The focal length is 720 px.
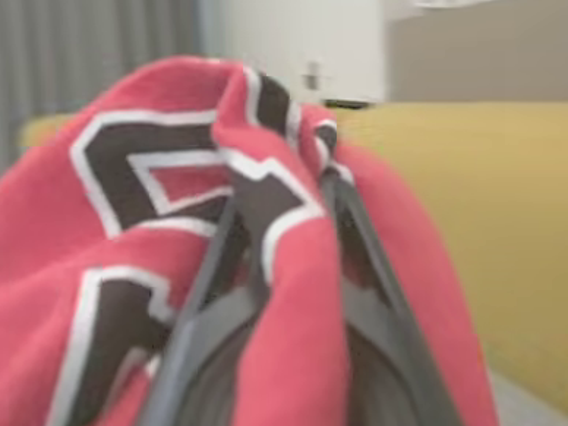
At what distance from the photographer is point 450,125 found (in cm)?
118.6

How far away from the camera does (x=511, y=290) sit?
993mm

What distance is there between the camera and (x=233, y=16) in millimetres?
3089

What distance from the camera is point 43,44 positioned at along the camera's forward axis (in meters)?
3.354

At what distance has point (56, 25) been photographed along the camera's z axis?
3.361 meters

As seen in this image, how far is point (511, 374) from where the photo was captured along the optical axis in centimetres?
101.0

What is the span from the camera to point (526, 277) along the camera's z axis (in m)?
0.960

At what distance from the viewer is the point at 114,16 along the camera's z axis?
11.314 feet

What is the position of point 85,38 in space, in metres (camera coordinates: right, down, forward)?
(-0.962, -0.847, 3.418)

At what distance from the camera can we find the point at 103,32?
3440mm
